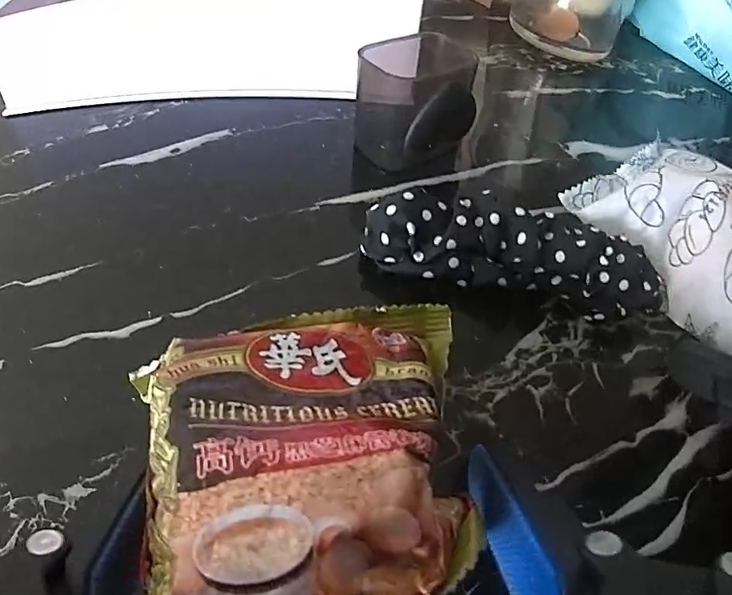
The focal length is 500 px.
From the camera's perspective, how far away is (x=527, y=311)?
15.9cm

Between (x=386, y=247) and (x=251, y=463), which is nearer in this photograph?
(x=251, y=463)

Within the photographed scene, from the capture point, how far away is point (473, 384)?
14.2 centimetres

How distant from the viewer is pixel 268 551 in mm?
72

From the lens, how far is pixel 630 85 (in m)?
0.273

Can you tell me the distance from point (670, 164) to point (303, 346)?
153 mm

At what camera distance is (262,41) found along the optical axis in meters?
0.199

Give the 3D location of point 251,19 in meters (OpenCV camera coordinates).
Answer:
(-0.048, -0.122, 0.189)

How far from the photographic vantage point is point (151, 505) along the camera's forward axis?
0.265ft

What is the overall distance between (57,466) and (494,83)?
10.39 inches

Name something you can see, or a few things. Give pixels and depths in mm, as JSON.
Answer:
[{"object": "black marble table", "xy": [50, 235], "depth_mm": 164}]

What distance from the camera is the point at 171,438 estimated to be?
8.7 centimetres

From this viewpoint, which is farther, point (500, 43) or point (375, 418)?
point (500, 43)

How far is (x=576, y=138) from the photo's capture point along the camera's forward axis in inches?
8.83

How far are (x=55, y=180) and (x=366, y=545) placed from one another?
0.197m

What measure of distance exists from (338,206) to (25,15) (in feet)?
0.608

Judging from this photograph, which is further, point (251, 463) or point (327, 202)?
point (327, 202)

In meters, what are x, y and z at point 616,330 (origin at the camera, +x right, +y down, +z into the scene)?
(0.088, 0.011, 0.158)
